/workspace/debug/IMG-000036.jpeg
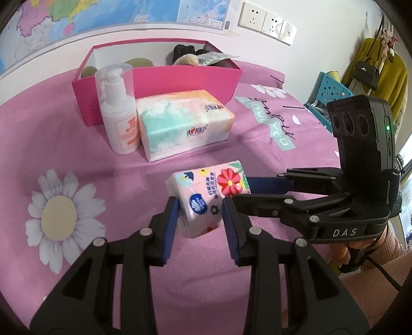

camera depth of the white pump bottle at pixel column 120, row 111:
15.2 cm
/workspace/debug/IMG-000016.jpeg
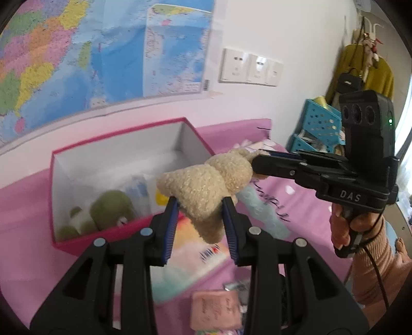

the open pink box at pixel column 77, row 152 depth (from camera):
22.7 cm
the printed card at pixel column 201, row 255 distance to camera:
17.8 cm
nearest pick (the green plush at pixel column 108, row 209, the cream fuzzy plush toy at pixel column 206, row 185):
the cream fuzzy plush toy
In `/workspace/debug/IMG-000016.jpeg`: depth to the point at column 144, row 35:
19.0 cm
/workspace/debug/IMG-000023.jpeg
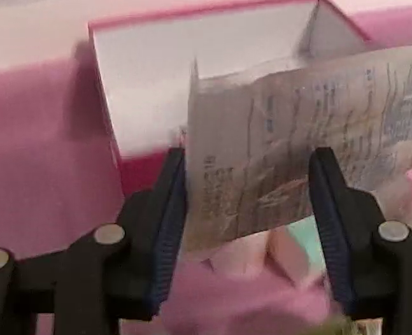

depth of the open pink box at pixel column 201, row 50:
43.1 cm
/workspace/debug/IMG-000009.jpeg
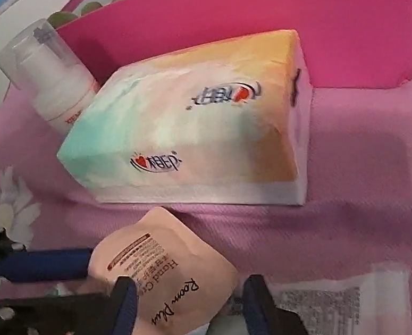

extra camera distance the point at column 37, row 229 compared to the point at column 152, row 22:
3.0 cm
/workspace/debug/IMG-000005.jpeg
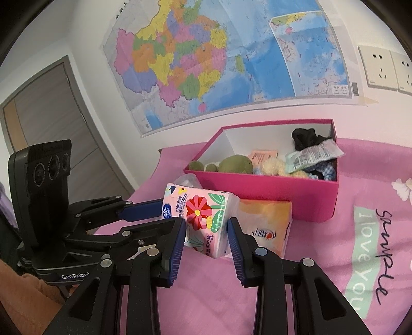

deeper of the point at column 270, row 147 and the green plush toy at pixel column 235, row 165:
the point at column 270, row 147
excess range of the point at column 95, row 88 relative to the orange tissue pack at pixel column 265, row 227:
62.4 cm
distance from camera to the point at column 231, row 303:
15.9 cm
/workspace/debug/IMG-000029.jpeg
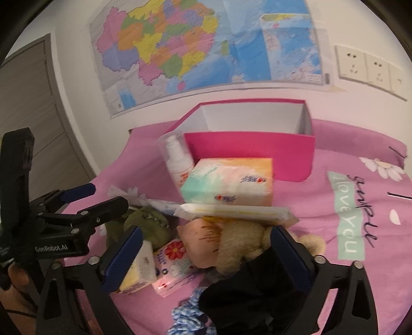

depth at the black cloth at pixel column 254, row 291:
10.2 cm
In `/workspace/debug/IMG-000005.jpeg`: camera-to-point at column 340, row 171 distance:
24.1 cm
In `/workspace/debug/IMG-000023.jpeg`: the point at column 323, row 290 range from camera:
29.3 cm
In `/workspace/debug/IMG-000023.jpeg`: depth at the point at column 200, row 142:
11.2 cm
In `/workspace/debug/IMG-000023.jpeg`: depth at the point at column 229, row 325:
27.8 cm
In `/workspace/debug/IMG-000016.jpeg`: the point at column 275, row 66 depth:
38.0 cm
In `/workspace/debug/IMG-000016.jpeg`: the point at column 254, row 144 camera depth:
47.2 cm
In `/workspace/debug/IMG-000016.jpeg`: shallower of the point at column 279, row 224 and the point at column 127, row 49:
the point at column 127, row 49
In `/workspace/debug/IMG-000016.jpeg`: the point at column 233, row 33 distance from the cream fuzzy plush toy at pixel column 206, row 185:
34.2 cm
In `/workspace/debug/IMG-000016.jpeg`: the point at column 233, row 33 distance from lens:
25.9 cm
